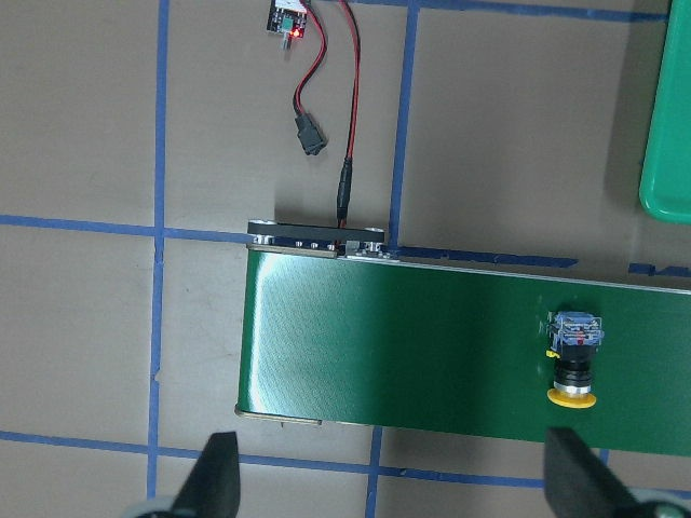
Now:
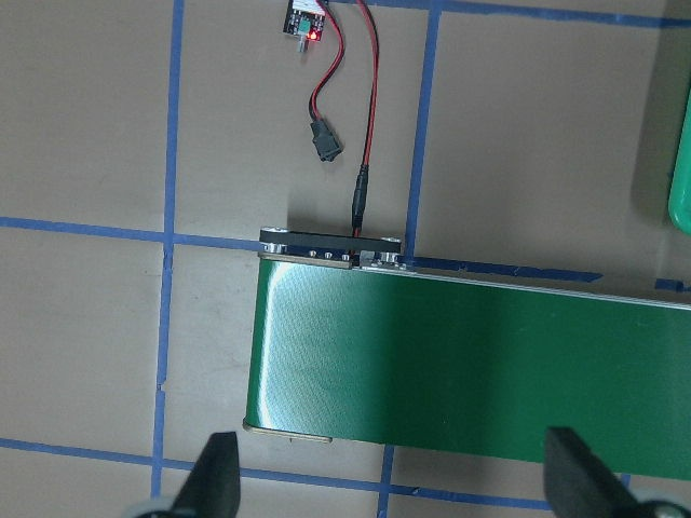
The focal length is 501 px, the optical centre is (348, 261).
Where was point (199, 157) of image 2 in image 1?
[187, 152]
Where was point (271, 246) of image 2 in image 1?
[259, 238]
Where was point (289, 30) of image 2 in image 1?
[273, 28]
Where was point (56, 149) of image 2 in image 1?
[46, 147]
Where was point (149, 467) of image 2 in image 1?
[145, 456]
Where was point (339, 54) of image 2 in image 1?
[321, 51]
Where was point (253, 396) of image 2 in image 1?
[244, 383]
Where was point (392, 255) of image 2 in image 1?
[376, 244]
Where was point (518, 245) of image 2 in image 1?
[498, 233]
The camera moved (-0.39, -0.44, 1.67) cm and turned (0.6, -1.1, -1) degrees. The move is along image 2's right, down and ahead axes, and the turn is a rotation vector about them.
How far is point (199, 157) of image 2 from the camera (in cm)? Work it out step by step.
In image 1: (187, 152)
Lens distortion: small
Without the rotation = (187, 152) rotated by (-0.6, 1.1, 1) degrees = (200, 155)
Shift in y = 155 − 157 = -2 px, too small to triangulate
Estimated depth ≈ 48.8 cm
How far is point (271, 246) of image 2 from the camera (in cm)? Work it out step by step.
In image 1: (259, 238)
Lens distortion: small
Without the rotation = (259, 238) rotated by (-0.6, 1.1, 1) degrees = (269, 242)
Shift in y = 242 − 246 = -4 px, too small to triangulate
Estimated depth ≈ 42.5 cm
